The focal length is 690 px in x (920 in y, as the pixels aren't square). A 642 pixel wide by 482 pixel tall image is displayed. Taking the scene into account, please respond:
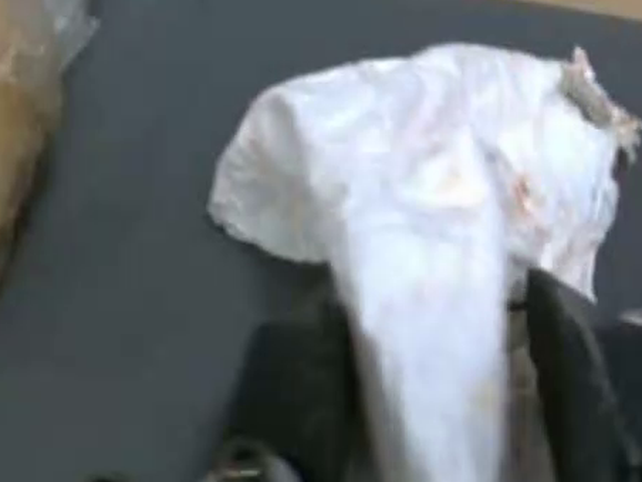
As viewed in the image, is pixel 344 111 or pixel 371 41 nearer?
pixel 344 111

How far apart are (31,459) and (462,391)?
0.068 m

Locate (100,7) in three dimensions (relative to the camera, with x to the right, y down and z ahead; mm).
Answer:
(-56, -44, 188)

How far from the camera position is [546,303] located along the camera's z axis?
0.364ft

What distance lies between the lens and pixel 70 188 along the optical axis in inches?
5.84

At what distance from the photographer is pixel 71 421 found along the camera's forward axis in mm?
116

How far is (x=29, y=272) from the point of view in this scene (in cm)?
13.5

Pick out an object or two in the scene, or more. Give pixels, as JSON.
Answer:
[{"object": "crumpled white tissue", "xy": [438, 195]}]

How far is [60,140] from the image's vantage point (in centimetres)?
15.7

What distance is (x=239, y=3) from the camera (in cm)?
19.3

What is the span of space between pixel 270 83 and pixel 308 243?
0.053m

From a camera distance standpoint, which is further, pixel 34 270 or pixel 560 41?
pixel 560 41

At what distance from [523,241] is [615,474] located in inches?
1.80

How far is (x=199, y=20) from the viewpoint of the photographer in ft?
0.613

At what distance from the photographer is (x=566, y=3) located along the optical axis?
0.203 metres

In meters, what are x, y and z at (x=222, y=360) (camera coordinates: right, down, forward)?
(-0.017, 0.016, 0.124)

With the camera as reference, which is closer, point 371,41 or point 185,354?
point 185,354

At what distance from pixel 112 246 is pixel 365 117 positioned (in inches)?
2.09
